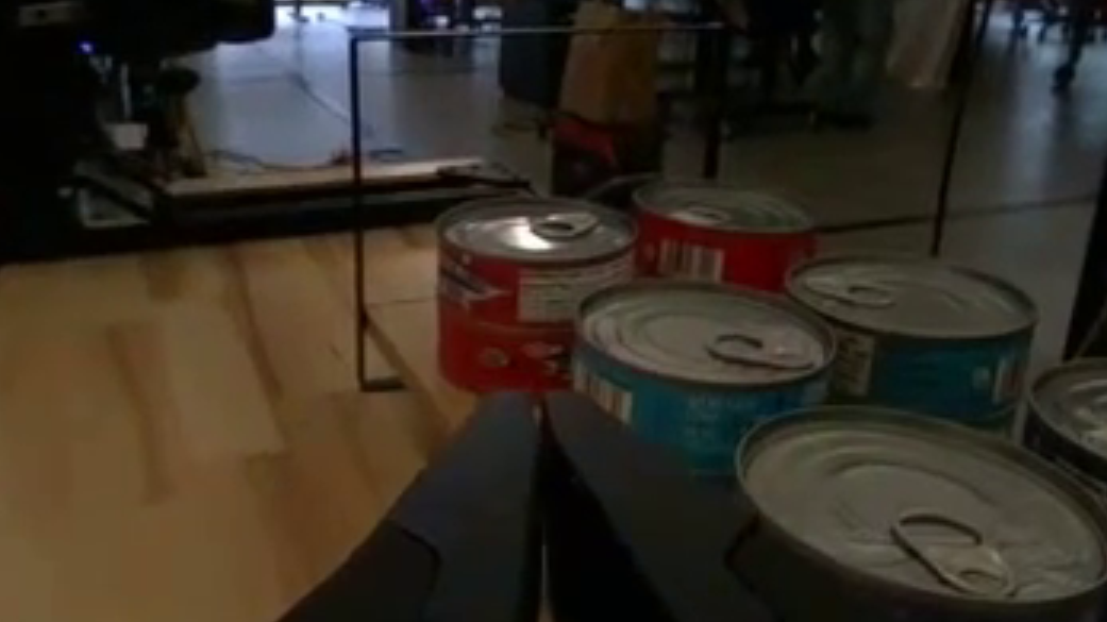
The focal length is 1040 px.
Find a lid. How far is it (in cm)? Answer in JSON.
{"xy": [920, 502], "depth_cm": 24.7}
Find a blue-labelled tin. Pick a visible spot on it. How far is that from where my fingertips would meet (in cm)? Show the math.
Where the fingertips would meet: pixel (534, 434), depth ≈ 10.9 cm
Blue-labelled tin: pixel (933, 326), depth ≈ 35.1 cm
Forward = object depth - fingertip depth = 35.1 - 10.9 = 24.2 cm
Right of the fingertips ≈ 15.9 cm
Down from the fingertips ≈ 0.5 cm
Distance = √(forward² + right² + down²) = √(24.2² + 15.9² + 0.5²) = 29.0 cm
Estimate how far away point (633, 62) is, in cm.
341.8
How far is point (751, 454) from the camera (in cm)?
26.3
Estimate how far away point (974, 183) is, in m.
4.182
